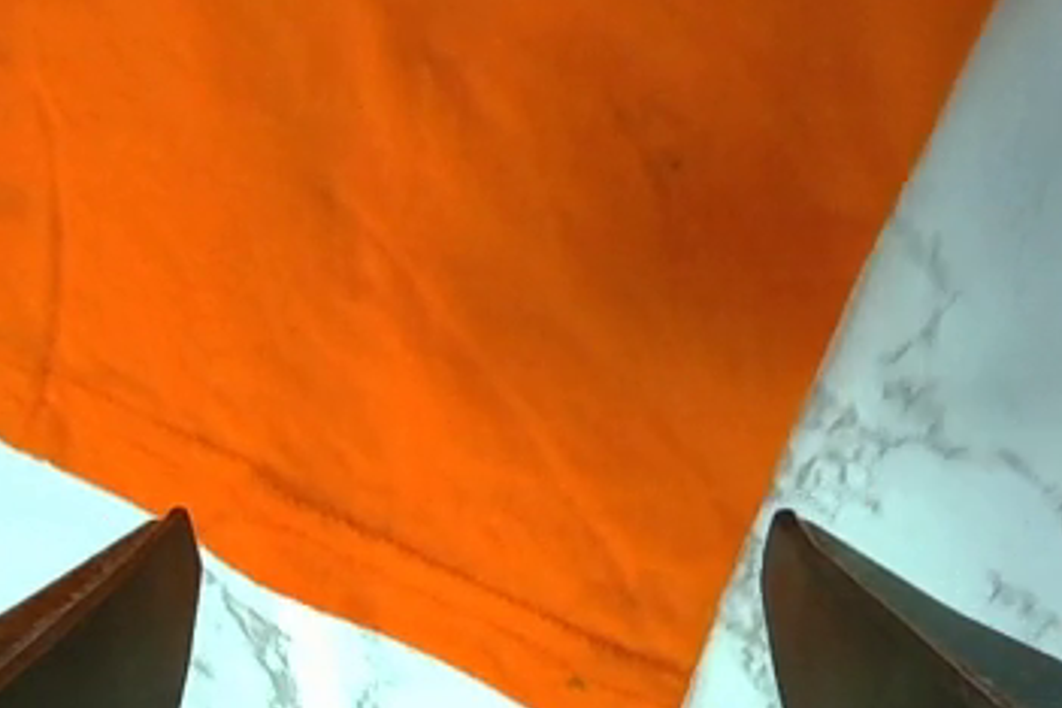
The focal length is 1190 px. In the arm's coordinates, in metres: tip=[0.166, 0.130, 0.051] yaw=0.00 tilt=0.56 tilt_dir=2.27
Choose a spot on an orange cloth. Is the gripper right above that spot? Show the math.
Orange cloth: pixel (358, 89)
Where the gripper would land: (578, 401)
Error right in the picture ≈ -0.034 m
Error up in the picture ≈ 0.046 m
Picture right, in the arm's axes = (cos(yaw), sin(yaw)) = (cos(0.00), sin(0.00)) = (1.000, 0.000)
Picture up, in the arm's axes = (-sin(yaw), cos(yaw)) = (0.000, 1.000)
Move = error right · picture right + error up · picture up = -0.034 · (1.000, 0.000) + 0.046 · (0.000, 1.000) = (-0.034, 0.046) m
New position = tip + move = (0.166, 0.130) + (-0.034, 0.046) = (0.132, 0.176) m
Length of the move = √((-0.034)² + 0.046²) = 0.057 m
Lined up (within 0.02 m)? 0.057 ≥ 0.02, so no
